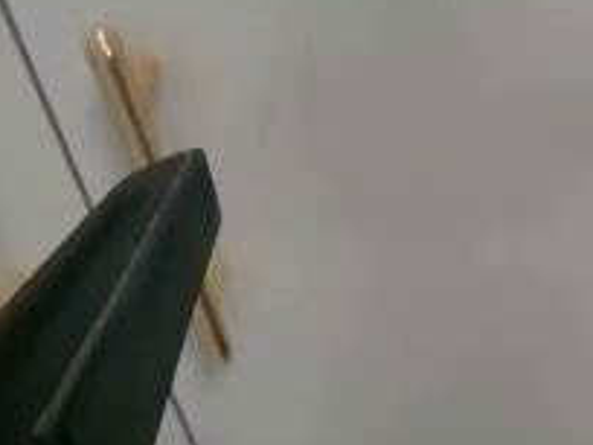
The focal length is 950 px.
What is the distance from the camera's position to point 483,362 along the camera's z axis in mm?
395

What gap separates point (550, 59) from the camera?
0.953 ft

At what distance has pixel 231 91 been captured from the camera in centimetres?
30.9

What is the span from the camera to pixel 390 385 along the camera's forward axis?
40.8 centimetres

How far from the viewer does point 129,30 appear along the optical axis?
0.30m

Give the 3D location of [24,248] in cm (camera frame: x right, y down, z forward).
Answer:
(-9.3, 0.9, 36.3)

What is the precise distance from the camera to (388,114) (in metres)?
0.31

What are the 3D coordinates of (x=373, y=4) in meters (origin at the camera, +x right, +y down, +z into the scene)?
(0.024, -0.065, 0.283)

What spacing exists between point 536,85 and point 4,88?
0.17 metres

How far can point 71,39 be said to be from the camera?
11.82 inches

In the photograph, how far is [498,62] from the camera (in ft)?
0.96

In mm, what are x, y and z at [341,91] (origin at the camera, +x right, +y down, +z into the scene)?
(16, -42, 306)

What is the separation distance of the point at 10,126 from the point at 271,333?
0.13 metres

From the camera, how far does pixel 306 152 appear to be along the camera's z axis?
32.3 centimetres
